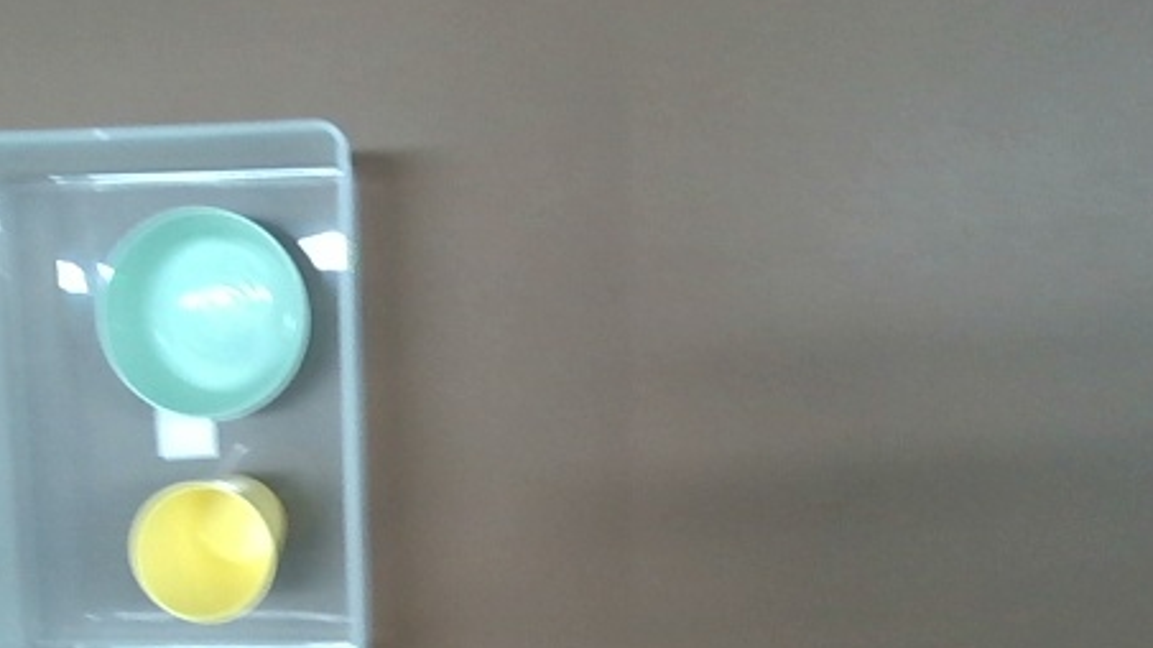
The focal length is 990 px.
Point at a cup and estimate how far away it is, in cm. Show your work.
Location: (207, 537)
Opposite edges: (206, 480), (206, 623)
Span in the image = 623 - 480 = 143 px
Physical span ≈ 8.0 cm
Depth = focal length · physical span / span in the image = 990 · 8.0 / 143 = 55.4 cm
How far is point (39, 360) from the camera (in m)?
0.61
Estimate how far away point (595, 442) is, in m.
0.60
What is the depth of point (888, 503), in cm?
59.9
